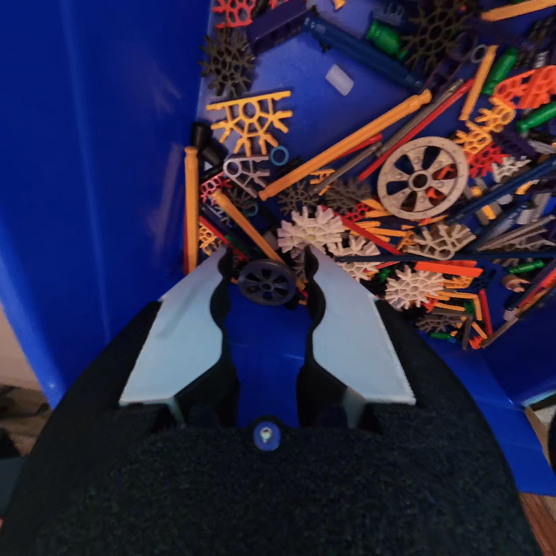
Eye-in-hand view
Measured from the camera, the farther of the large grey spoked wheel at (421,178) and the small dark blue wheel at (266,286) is the small dark blue wheel.
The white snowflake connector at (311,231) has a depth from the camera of fourteen centimetres.
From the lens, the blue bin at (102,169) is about seven centimetres away.
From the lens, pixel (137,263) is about eleven centimetres away.
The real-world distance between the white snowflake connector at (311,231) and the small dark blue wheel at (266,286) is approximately five centimetres.
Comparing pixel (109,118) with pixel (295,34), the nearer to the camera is pixel (109,118).
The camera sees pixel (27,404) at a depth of one hundred eighty-two centimetres.
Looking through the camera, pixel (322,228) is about fourteen centimetres away.
